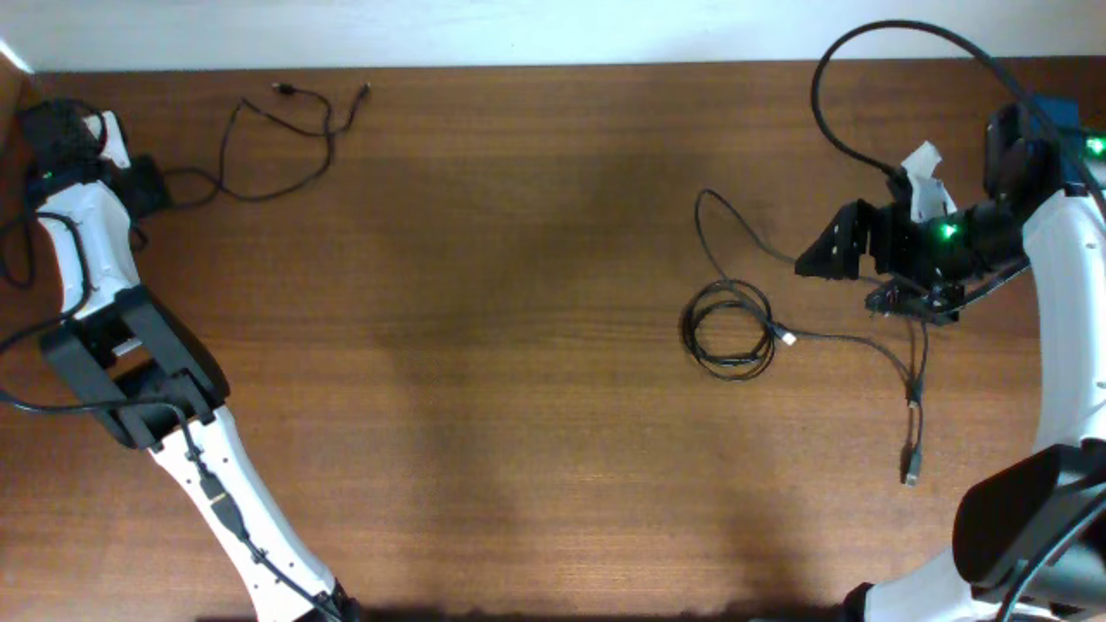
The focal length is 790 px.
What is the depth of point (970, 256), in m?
0.62
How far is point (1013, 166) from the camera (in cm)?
53.9
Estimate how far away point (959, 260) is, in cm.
62.4
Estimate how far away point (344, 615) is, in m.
0.69
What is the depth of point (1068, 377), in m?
0.46
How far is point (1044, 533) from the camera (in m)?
0.44
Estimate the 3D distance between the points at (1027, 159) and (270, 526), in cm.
65.1
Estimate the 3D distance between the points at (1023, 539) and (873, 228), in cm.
30.5
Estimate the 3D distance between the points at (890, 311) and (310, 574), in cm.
58.3
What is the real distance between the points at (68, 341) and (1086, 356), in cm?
70.9
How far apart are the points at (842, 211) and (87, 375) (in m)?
0.64
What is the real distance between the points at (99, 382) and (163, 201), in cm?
37.5
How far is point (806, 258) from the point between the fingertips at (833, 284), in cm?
5.3
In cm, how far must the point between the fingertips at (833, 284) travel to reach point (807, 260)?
5.4
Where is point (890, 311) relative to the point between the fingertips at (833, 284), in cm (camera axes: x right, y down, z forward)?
5.1, 2.6, -0.8
